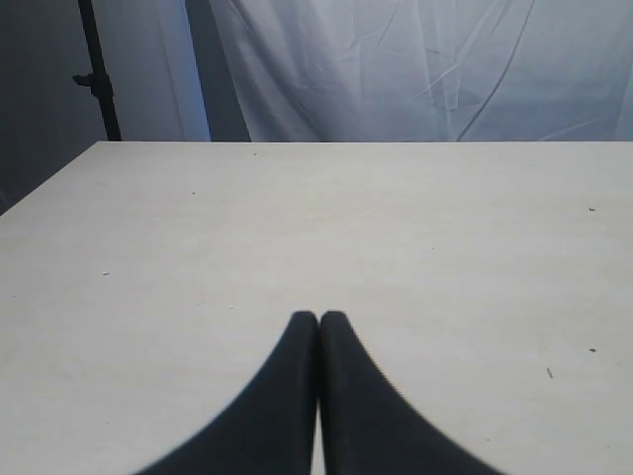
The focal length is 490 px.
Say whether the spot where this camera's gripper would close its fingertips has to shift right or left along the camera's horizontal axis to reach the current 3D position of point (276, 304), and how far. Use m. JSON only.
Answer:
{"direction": "left", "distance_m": 0.032}

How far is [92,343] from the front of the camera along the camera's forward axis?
355mm

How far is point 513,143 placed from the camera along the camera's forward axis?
0.628m

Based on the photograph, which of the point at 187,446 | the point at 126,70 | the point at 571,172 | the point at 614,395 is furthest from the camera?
the point at 126,70

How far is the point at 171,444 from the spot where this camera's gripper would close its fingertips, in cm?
21.4

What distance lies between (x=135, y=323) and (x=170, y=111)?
0.591 metres

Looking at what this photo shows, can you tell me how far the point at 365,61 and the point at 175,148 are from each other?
314 millimetres

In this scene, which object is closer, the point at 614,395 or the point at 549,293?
the point at 614,395

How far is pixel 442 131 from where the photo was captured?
2.530 feet

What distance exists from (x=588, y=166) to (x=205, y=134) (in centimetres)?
63.1

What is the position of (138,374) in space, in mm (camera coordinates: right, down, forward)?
(-119, 107, 330)

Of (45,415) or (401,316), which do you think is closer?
(45,415)

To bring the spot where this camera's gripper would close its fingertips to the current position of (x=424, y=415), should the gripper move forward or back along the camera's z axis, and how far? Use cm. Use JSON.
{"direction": "forward", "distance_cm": 17.8}

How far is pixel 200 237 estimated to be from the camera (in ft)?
1.524

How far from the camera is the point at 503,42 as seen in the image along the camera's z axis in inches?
27.85

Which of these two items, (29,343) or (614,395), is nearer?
(614,395)

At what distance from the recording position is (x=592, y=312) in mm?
365

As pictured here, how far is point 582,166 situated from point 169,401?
1.650 feet

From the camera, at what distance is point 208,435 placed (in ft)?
0.221

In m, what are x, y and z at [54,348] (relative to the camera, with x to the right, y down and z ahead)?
(-0.187, 0.096, 0.353)

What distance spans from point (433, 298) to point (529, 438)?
0.123 metres

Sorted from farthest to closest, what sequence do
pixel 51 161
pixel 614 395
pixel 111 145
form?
1. pixel 51 161
2. pixel 111 145
3. pixel 614 395

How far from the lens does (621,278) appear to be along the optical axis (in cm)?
39.6

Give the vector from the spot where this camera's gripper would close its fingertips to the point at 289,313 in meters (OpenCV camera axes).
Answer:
(-0.021, 0.043, 0.254)

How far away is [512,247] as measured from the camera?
17.18 inches

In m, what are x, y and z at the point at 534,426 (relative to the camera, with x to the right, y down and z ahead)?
(0.129, 0.124, 0.289)

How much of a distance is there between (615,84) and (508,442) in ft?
2.099
